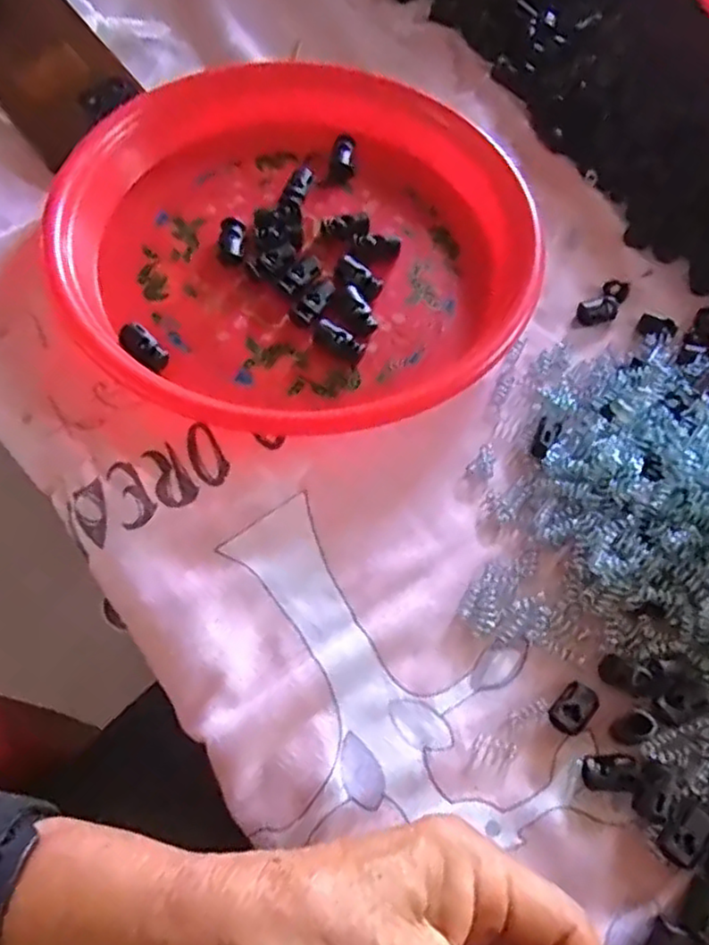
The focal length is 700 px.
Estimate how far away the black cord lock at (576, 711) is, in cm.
28.2
